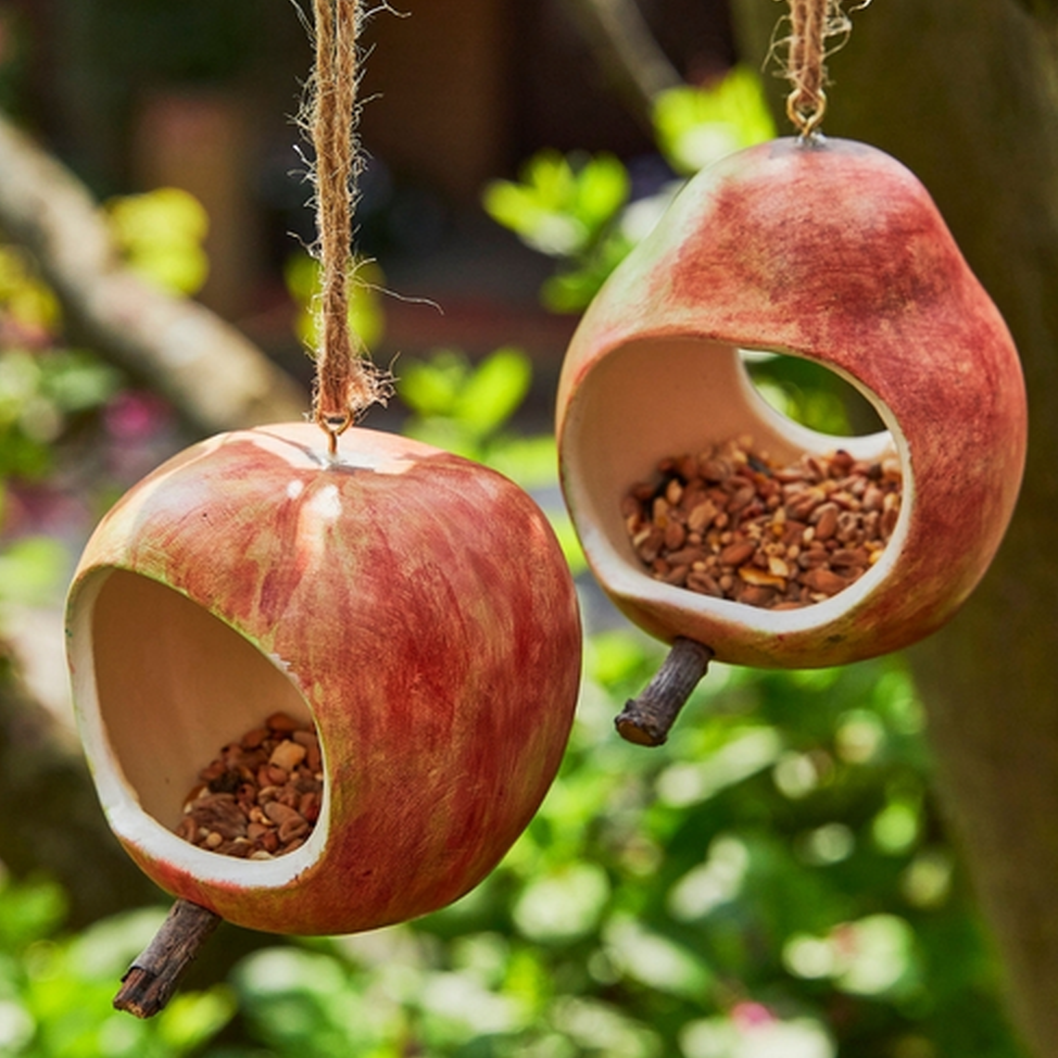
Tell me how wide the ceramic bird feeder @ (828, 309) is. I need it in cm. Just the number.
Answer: 10.3
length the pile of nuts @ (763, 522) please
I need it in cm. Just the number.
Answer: 6.6
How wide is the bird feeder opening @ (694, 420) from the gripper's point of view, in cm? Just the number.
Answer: 9.1
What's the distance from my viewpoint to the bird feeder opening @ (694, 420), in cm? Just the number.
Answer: 70.0
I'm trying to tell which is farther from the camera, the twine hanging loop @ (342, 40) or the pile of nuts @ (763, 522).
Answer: pile of nuts
